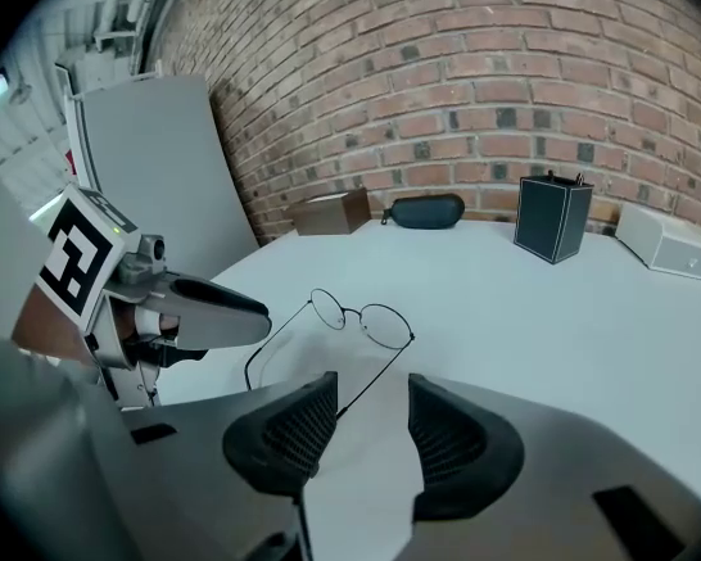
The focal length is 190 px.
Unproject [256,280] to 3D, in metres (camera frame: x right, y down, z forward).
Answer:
(-0.205, 0.000, 0.405)

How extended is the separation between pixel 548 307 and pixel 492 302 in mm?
69

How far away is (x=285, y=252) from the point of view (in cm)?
50.0

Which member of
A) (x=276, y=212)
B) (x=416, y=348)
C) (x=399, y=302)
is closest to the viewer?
(x=416, y=348)

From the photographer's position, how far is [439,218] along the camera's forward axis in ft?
1.196

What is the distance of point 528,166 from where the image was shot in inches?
10.84

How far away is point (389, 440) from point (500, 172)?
1.654ft

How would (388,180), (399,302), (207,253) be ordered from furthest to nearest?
(207,253), (388,180), (399,302)

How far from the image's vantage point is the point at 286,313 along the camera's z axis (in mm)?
282

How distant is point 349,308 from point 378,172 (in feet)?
1.313

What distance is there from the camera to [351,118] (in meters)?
0.421

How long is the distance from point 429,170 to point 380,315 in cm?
38.3

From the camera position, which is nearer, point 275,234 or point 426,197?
point 426,197

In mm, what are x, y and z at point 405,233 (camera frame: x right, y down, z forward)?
(121, -106, 414)

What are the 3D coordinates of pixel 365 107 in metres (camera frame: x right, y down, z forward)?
(0.027, -0.430, 0.386)

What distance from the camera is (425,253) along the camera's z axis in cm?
32.1

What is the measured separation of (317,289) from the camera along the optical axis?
12.33 inches

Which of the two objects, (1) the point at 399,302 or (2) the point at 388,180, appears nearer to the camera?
(1) the point at 399,302

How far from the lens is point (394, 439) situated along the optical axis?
118 mm

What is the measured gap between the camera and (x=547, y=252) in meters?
0.204

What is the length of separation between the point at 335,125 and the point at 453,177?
0.346m

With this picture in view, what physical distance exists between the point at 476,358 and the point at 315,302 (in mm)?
219

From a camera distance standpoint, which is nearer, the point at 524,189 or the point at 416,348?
the point at 416,348
